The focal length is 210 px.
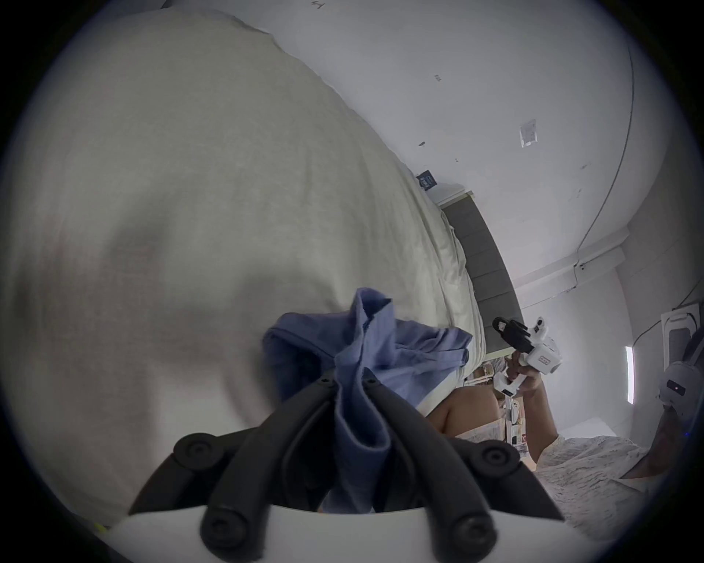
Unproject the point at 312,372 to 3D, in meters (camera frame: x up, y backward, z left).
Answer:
(-0.073, -0.156, 0.032)

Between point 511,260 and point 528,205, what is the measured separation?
5.405ft

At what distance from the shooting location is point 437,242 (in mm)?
884

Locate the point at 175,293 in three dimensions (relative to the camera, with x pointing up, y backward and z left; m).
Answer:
(-0.007, -0.104, 0.116)

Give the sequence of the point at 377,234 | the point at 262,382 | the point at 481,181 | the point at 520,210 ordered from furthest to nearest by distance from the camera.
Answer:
the point at 520,210 → the point at 481,181 → the point at 377,234 → the point at 262,382

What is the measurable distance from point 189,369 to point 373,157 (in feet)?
2.157

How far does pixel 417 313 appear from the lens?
16.08 inches

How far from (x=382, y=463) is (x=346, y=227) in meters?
0.280

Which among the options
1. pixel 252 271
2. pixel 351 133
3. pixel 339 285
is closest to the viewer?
pixel 252 271

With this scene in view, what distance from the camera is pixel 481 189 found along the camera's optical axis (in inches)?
56.06

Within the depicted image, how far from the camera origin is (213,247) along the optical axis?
0.443 ft

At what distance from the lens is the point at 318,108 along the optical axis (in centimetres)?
38.5

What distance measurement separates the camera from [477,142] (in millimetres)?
1006

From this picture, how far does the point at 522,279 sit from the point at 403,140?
4.727 meters

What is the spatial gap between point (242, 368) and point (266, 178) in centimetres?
19.0

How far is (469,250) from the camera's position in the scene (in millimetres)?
1276

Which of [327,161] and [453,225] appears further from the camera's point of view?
[453,225]

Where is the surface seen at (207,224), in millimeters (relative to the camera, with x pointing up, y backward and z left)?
(45, -134, 114)

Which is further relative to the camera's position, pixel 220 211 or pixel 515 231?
pixel 515 231

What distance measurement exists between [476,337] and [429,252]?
641mm

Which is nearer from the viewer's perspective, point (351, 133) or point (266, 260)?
point (266, 260)

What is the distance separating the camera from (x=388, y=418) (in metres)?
0.067

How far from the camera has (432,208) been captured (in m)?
1.176
